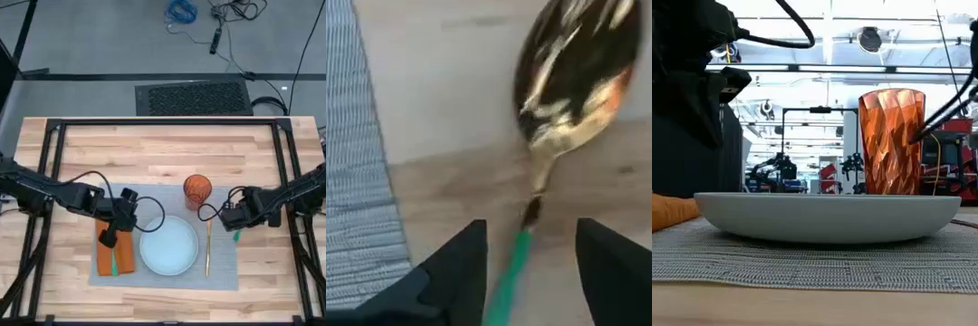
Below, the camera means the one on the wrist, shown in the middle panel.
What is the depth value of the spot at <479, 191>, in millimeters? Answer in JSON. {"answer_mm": 122}
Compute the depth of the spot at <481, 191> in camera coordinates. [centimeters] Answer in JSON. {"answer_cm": 12.2}
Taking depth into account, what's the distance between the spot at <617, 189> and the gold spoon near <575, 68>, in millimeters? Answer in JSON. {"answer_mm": 44}
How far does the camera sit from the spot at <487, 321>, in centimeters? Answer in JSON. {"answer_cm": 12.7}
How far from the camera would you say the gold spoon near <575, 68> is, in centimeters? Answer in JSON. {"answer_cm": 11.1}
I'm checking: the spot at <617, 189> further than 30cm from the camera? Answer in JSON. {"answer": false}
